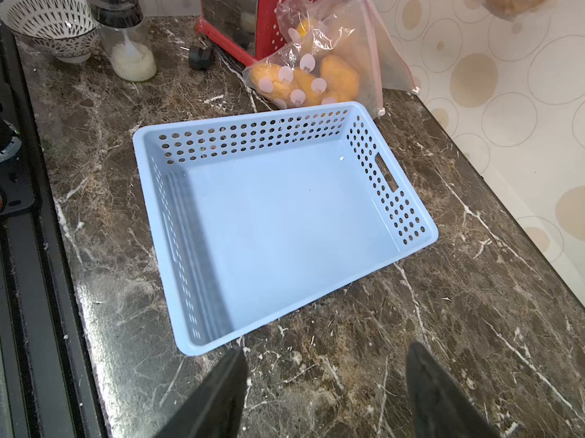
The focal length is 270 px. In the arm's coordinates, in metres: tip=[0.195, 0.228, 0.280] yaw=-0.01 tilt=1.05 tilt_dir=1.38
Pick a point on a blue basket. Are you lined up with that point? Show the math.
Blue basket: at (249, 119)
Going straight down, the gripper lands at: (259, 377)
Error right in the picture ≈ -0.061 m
Error up in the picture ≈ 0.288 m
Picture right, in the arm's axes = (cos(yaw), sin(yaw)) = (cos(-0.01), sin(-0.01)) = (1.000, -0.010)
Picture up, in the arm's axes = (-sin(yaw), cos(yaw)) = (0.010, 1.000)
Move = error right × picture right + error up × picture up = -0.061 × (1.000, -0.010) + 0.288 × (0.010, 1.000) = (-0.058, 0.289) m
New position = tip + move = (0.195, 0.228) + (-0.058, 0.289) = (0.137, 0.517) m
Distance to move = √((-0.058)² + 0.289²) = 0.295 m
Lined up (within 0.02 m)? 0.295 ≥ 0.02, so no
